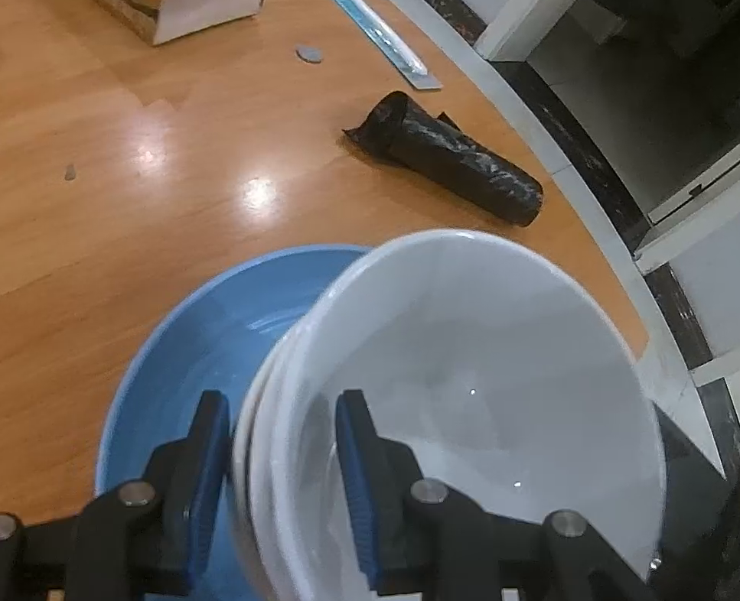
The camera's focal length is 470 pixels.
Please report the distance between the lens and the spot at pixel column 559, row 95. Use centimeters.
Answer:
162.5
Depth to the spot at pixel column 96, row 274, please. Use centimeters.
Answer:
18.1
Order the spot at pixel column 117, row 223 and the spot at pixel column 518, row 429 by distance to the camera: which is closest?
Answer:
spot at pixel column 518, row 429
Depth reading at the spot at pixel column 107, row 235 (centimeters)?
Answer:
18.9
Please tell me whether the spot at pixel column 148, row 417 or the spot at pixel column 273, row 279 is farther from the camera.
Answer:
spot at pixel column 273, row 279
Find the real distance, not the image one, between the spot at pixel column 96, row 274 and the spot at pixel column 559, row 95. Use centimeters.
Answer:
187.1
